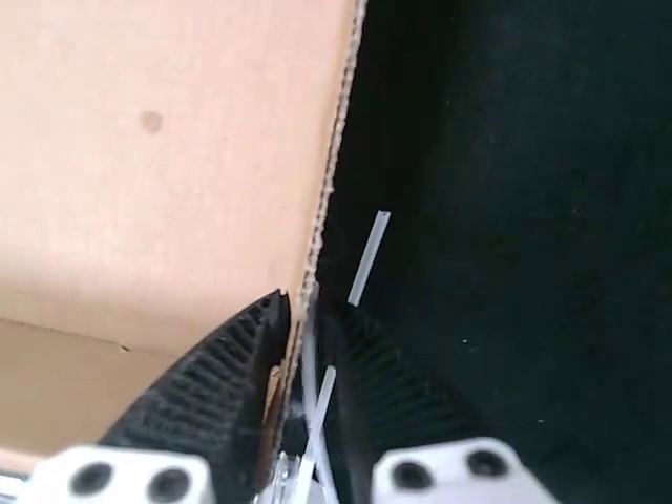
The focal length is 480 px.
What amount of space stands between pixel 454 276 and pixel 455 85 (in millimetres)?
57

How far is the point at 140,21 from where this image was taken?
13.5 cm

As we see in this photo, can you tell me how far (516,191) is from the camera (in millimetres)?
142

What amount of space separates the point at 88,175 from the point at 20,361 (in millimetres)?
56

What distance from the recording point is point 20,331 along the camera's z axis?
147 millimetres

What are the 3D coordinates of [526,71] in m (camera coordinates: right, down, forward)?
(0.056, -0.050, 0.136)

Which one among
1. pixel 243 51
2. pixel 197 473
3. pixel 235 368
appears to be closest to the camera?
pixel 197 473

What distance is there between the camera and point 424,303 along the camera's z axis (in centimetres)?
14.9

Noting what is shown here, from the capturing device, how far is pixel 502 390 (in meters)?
0.15

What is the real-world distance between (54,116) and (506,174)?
134mm

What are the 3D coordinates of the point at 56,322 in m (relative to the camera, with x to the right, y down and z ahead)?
(-0.086, 0.024, 0.151)

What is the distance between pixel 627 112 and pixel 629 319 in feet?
0.21

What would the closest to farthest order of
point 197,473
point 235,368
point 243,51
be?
point 197,473 → point 235,368 → point 243,51

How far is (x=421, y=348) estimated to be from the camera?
0.15 m

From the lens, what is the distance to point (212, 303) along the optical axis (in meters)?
0.15

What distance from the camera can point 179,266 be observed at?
0.483 ft

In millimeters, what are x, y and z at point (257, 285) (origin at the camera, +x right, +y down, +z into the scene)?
(-22, 12, 148)

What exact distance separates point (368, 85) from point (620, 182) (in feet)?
0.26

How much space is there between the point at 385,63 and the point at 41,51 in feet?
0.33

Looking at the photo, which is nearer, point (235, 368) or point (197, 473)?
point (197, 473)

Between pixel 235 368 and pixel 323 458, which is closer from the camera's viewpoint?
pixel 235 368

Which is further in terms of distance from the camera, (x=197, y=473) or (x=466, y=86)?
(x=466, y=86)

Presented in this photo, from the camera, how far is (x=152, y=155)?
0.14m
